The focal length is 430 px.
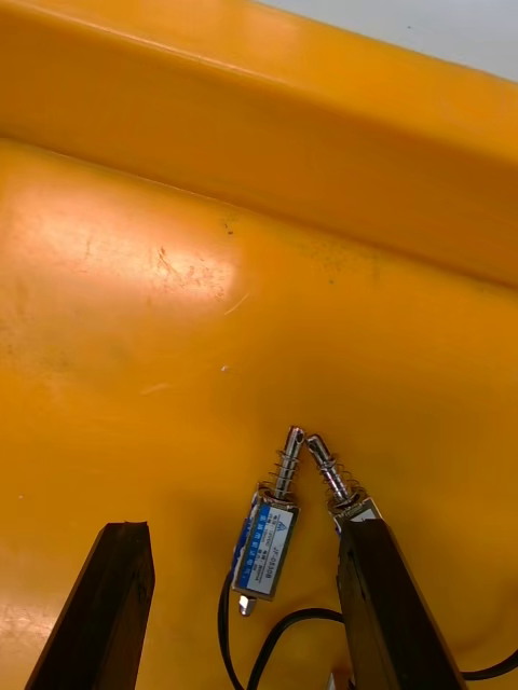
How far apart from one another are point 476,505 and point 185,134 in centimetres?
14.9

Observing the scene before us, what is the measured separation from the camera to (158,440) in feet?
0.471

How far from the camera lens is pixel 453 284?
0.146 metres

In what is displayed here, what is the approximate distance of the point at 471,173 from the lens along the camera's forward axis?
8.9 cm

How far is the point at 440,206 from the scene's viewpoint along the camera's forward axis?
4.20 inches

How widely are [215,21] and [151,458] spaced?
12.3 centimetres

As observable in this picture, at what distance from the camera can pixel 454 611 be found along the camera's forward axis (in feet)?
0.470

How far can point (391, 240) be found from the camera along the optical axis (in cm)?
13.8

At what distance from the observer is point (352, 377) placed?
5.69 inches

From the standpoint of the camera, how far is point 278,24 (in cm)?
8.0

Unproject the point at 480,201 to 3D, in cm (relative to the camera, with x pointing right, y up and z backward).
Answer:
(5.4, 3.1, -9.8)

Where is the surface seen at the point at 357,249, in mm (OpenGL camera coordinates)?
(38, 29, -146)

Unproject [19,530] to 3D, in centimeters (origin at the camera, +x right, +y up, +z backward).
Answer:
(-7.8, -6.7, -14.2)

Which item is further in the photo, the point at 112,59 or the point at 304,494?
the point at 304,494

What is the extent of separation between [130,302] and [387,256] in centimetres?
9.0

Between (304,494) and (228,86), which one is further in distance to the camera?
(304,494)

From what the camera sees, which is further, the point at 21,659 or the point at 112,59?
the point at 21,659

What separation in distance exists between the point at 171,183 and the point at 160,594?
14.0 cm

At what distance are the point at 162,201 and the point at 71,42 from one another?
6.3cm

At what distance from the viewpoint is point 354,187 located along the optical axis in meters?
0.109
